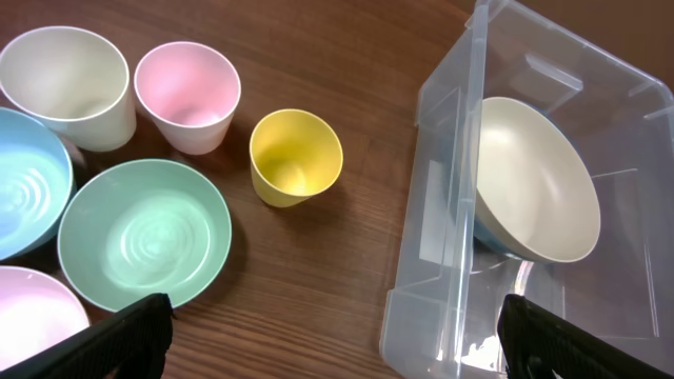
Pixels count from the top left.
Operator: Using pixel coordinates with the origin at the top-left corner, does the yellow cup near (296, 147) have a larger x value than the pink cup near (187, 83)?
Robot: Yes.
Operator: If the yellow cup near (296, 147) and the pink cup near (187, 83) swapped places, which way would the yellow cup near (296, 147) have to move across the image, right or left?
Robot: Left.
